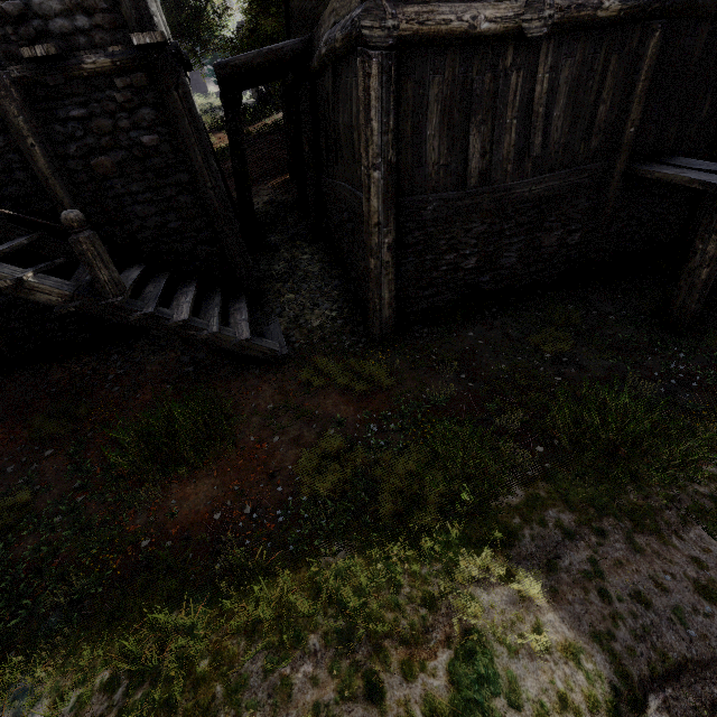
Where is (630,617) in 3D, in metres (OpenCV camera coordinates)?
(2.47, 2.35, 3.25)

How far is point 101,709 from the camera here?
3168 millimetres

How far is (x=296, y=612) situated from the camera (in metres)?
3.63

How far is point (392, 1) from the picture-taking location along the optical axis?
197 inches

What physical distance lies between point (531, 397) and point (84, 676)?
20.7ft

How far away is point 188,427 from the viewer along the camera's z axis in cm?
547

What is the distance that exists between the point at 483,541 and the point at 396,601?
3.77 feet

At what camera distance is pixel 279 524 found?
4527 mm

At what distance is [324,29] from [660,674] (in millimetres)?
10305

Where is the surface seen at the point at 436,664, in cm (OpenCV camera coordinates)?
(68, 269, 315)

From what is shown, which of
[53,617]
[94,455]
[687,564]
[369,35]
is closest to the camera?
[687,564]

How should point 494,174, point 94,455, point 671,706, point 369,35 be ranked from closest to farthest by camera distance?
point 671,706 → point 369,35 → point 94,455 → point 494,174

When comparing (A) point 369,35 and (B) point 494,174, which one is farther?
(B) point 494,174

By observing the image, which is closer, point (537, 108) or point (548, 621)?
point (548, 621)

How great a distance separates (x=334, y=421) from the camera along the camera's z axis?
19.3 ft

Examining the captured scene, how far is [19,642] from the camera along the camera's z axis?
3.66 metres

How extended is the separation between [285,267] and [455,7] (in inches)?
249

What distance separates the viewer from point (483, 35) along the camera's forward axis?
17.6 ft

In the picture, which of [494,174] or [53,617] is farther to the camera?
[494,174]

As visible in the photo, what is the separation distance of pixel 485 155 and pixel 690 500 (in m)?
5.83

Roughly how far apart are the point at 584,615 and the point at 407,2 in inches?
302

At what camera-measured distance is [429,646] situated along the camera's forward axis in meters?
3.26

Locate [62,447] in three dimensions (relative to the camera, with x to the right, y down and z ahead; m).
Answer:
(-5.01, 1.51, 6.06)
